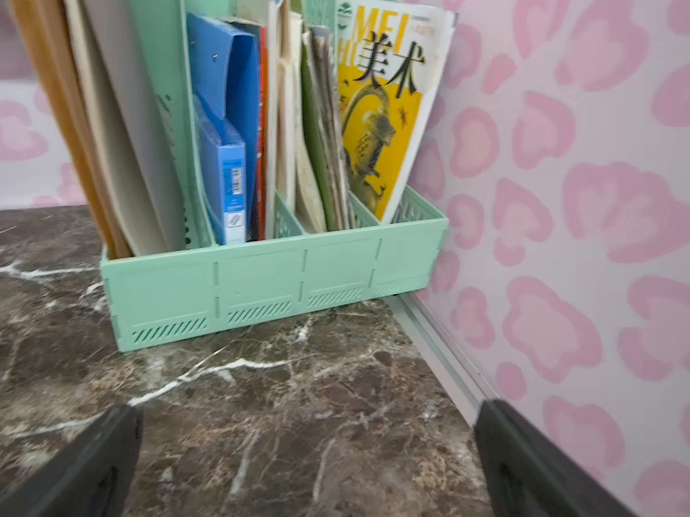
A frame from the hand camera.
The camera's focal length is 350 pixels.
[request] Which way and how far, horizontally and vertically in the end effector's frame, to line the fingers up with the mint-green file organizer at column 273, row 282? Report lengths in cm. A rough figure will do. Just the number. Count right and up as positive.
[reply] -3, -10
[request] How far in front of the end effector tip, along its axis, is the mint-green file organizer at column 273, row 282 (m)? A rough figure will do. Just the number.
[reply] 0.20
